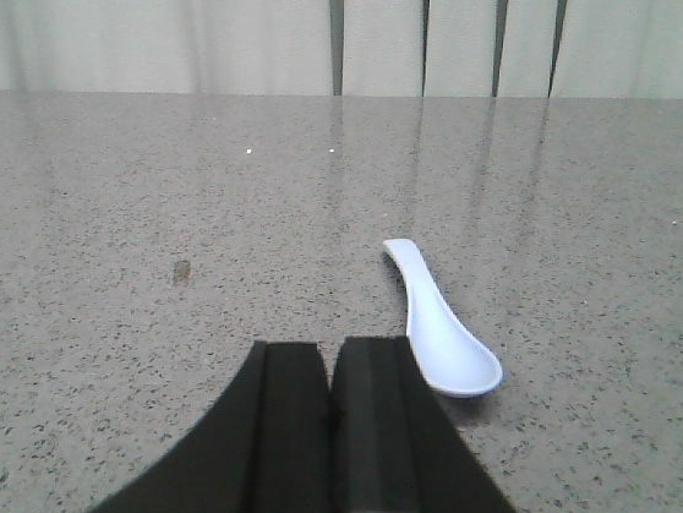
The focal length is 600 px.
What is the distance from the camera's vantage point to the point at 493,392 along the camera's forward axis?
26.7 centimetres

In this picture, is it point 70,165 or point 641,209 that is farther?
point 70,165

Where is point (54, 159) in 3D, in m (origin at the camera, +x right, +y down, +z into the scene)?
(-0.245, -0.083, 0.511)

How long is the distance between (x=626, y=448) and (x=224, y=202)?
297 millimetres

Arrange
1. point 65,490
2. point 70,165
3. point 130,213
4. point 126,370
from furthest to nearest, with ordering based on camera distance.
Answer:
1. point 70,165
2. point 130,213
3. point 126,370
4. point 65,490

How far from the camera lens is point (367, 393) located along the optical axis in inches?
3.63

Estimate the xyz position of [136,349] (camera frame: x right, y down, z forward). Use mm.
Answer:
(-97, 44, 288)

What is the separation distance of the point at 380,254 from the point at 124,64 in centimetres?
48.0

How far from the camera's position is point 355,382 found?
95 mm

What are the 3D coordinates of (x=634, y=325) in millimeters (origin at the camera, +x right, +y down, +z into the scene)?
(146, 34, 310)

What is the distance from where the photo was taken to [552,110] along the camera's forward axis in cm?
64.5

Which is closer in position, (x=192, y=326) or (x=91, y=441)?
(x=91, y=441)

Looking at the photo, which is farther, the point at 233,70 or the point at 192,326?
the point at 233,70

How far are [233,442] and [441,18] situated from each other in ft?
2.131

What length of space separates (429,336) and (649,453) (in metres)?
0.094

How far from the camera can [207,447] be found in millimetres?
79

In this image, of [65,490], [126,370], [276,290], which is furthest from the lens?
[276,290]

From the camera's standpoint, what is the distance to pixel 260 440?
0.083 meters

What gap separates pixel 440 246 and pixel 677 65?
0.481 m

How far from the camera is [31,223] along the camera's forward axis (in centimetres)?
40.5

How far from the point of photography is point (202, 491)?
0.228ft

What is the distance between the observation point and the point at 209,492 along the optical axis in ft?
0.227
